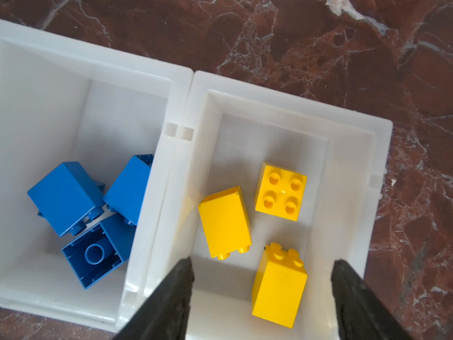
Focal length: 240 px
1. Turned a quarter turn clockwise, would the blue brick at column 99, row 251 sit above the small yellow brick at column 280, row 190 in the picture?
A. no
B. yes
B
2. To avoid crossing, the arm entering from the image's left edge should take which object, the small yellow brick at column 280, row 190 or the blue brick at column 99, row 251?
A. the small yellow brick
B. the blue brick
B
